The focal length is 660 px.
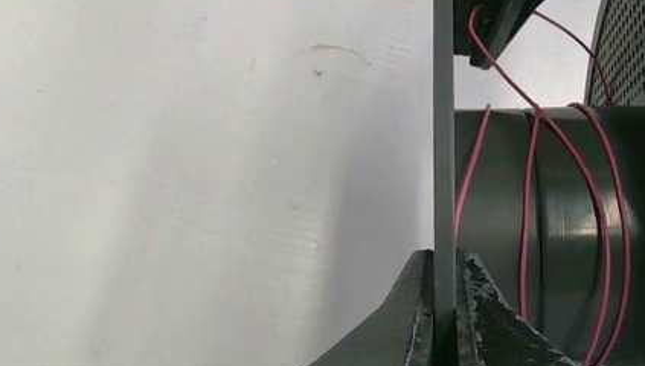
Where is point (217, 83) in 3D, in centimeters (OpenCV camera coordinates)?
(-5.5, -5.5, 38.3)

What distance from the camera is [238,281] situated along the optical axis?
35.9 centimetres

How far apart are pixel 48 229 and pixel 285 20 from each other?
0.166 m

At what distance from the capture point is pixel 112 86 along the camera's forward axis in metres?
0.382

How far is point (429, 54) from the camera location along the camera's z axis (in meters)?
0.389

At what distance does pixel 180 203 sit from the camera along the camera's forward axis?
0.368 meters

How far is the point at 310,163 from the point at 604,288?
0.234 m

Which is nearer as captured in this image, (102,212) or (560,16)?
(102,212)

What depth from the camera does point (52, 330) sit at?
35.4 centimetres

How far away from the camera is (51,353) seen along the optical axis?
35.1cm

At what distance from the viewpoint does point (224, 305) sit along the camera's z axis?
356 mm

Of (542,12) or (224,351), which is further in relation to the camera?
(542,12)

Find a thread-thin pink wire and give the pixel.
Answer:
(601, 214)

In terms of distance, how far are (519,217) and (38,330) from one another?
0.903ft

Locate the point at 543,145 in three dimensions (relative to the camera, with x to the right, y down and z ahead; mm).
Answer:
(57, -10, 166)

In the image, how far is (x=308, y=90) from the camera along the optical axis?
38.3cm

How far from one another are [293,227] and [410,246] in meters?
0.064

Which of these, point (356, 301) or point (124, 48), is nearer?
point (356, 301)
